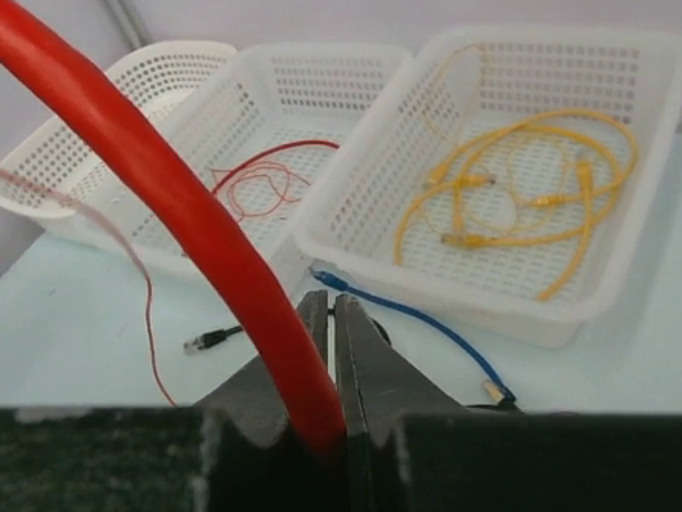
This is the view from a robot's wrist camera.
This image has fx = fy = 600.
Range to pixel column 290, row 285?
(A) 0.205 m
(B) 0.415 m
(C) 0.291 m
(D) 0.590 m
D
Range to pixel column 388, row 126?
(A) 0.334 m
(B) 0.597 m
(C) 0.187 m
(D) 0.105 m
B
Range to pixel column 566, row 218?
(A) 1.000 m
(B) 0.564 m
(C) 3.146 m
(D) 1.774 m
B
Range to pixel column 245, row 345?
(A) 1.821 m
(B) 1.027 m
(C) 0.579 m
C
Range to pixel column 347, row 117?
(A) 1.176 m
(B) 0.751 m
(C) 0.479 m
B
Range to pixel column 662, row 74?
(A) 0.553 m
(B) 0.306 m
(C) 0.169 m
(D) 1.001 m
A
